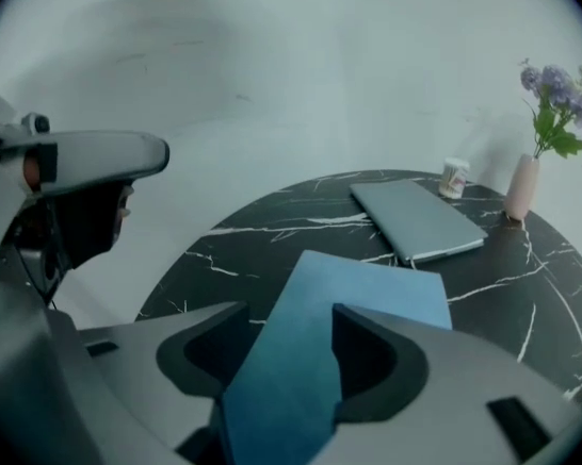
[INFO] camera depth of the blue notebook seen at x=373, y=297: 134 mm
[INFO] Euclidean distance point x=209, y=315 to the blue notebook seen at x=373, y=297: 134 mm
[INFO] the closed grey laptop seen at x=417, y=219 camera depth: 194 mm
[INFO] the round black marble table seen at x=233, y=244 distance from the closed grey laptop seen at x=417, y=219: 279 mm
